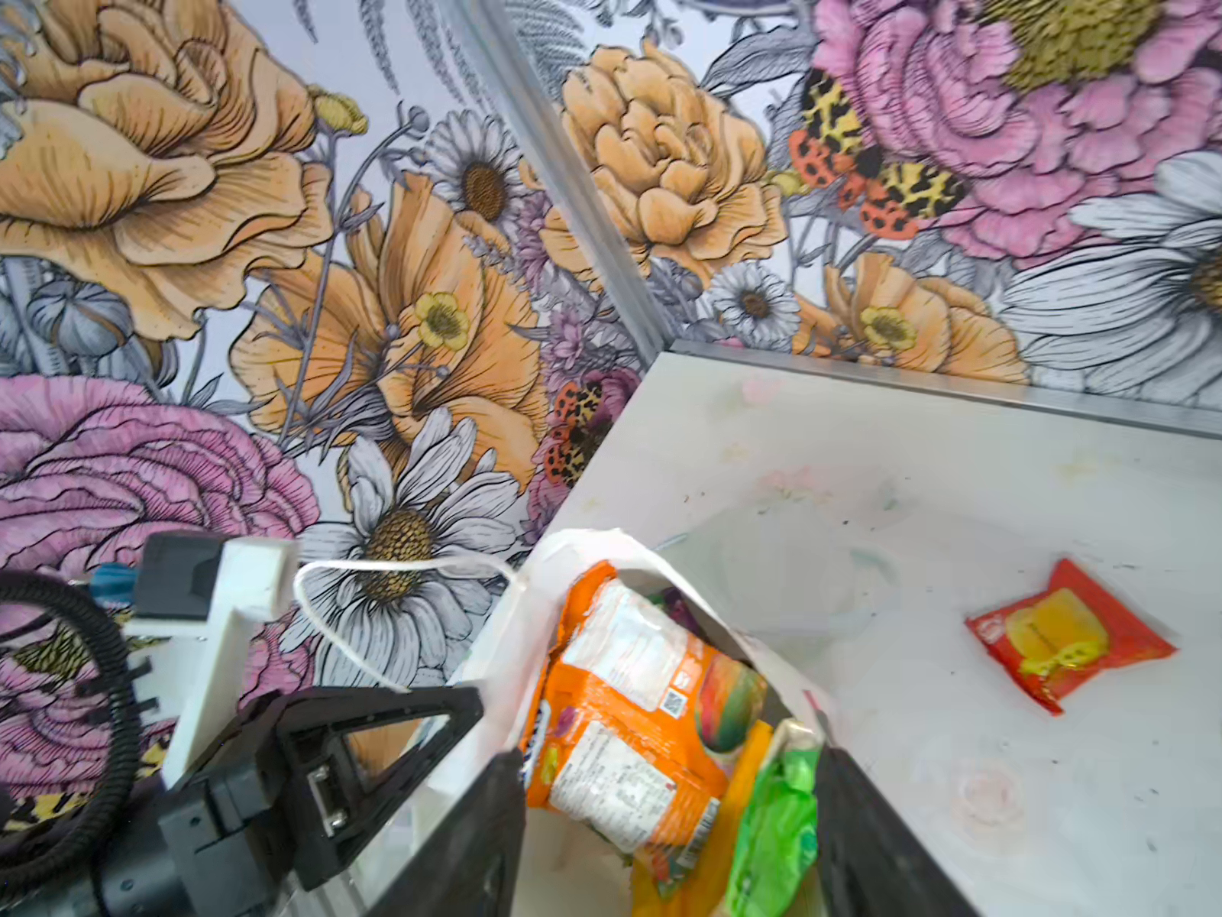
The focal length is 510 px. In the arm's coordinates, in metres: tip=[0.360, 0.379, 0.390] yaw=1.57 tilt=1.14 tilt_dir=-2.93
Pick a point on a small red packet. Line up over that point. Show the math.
Small red packet: pixel (1061, 635)
Spot straight below the gripper: (879, 857)
Error right in the image ~ 0.157 m
Error up in the image ~ 0.120 m
Image right, in the arm's axes = (cos(yaw), sin(yaw)) = (cos(1.57), sin(1.57)) = (0.001, 1.000)
Image up, in the arm's axes = (-sin(yaw), cos(yaw)) = (-1.000, 0.001)
Move = error right * image right + error up * image up = 0.157 * (0.001, 1.000) + 0.120 * (-1.000, 0.001) = (-0.120, 0.157) m
Goal = tip + move = (0.360, 0.379) + (-0.120, 0.157) = (0.240, 0.536) m
Length of the move = sqrt((-0.120)**2 + 0.157**2) = 0.198 m
Lined up before the move (within 0.02 m)? 0.198 >= 0.02, so no
